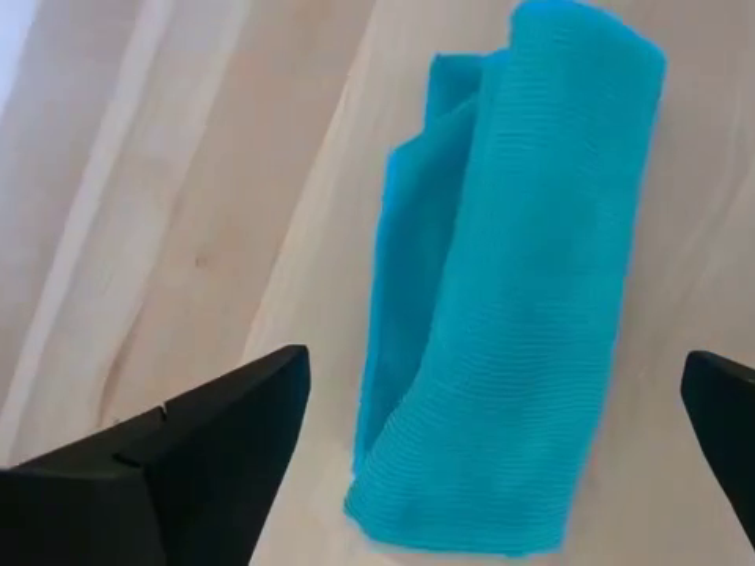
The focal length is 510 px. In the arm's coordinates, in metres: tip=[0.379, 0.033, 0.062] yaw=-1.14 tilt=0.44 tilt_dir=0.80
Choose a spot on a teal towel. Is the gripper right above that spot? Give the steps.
Teal towel: at (511, 194)
Spot straight below the gripper: (506, 365)
Error right in the image ≈ 0.003 m
Error up in the image ≈ 0.044 m
Image right, in the arm's axes = (cos(yaw), sin(yaw)) = (cos(-1.14), sin(-1.14)) = (0.418, -0.909)
Image up, in the arm's axes = (-sin(yaw), cos(yaw)) = (0.909, 0.418)
Move = error right × image right + error up × image up = 0.003 × (0.418, -0.909) + 0.044 × (0.909, 0.418) = (0.041, 0.016) m
Target = tip + move = (0.379, 0.033) + (0.041, 0.016) = (0.420, 0.049) m
Length of the move = √(0.041² + 0.016²) = 0.044 m
Lined up (within 0.02 m)? 0.044 ≥ 0.02, so no
